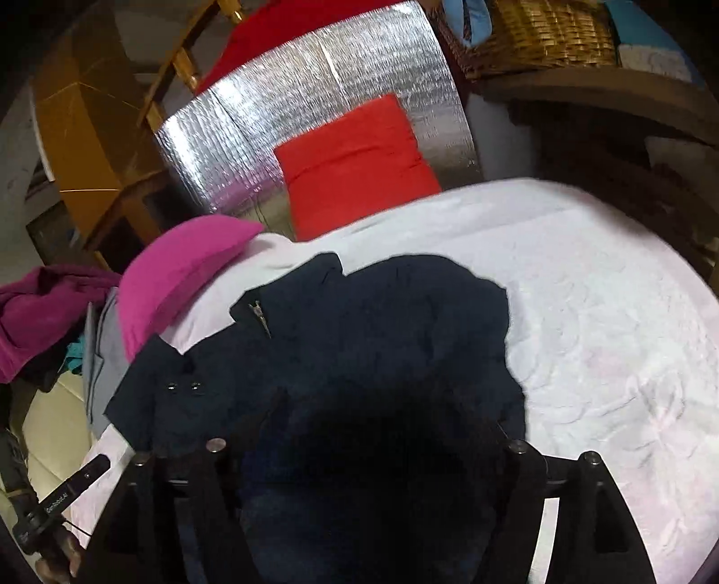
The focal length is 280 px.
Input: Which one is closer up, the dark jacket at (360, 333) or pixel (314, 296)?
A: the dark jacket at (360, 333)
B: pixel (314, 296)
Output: A
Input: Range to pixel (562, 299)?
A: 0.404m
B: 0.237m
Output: B
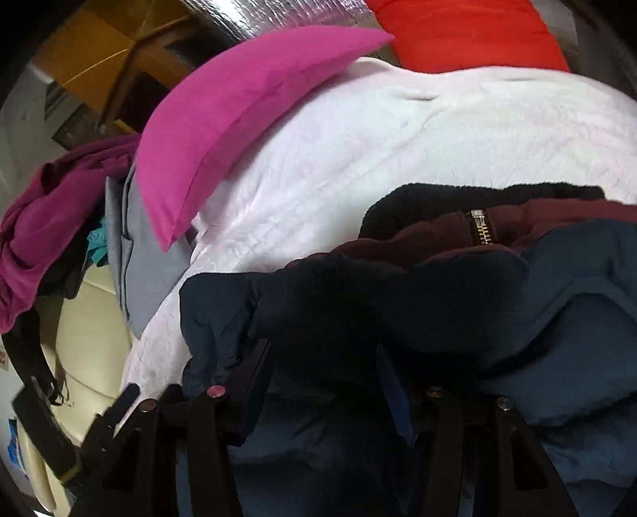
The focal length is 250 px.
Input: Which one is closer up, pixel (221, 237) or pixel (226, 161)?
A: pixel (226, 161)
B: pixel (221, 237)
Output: A
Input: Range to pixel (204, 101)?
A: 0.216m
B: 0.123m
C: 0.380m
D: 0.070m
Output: A
